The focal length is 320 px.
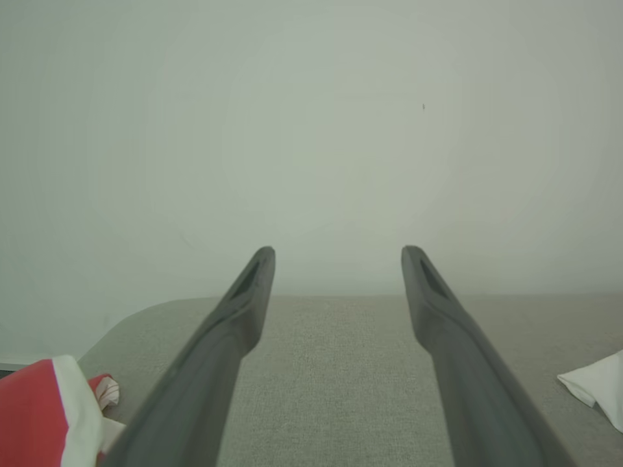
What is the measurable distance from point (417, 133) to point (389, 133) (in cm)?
4.5

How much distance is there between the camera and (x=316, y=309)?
404 mm

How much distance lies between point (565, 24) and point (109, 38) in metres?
0.68

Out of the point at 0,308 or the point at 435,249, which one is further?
the point at 0,308

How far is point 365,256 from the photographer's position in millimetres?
565

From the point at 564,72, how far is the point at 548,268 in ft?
1.10

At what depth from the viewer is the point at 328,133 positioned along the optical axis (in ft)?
1.65

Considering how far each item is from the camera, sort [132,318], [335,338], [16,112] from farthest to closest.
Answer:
[16,112], [132,318], [335,338]

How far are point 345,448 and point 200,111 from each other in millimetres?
497

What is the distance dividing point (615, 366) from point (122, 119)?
2.351 ft

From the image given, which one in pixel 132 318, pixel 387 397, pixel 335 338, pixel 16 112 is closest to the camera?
pixel 387 397

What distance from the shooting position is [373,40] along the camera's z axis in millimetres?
454

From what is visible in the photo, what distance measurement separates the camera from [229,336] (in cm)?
7.7

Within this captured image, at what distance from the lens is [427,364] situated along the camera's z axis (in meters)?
0.29

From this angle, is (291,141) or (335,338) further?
(291,141)

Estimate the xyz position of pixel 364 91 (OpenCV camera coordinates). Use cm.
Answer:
(8.1, -21.8, 47.7)

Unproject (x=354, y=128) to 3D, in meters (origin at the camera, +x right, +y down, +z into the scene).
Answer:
(0.069, -0.166, 0.496)

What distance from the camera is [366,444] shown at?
0.22m

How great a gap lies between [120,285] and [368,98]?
0.58m

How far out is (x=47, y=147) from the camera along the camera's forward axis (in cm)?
54.6

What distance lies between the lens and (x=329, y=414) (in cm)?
25.0

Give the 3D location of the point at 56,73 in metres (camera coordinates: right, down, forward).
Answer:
(-0.401, -0.252, 0.503)

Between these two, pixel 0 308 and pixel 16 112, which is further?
pixel 0 308
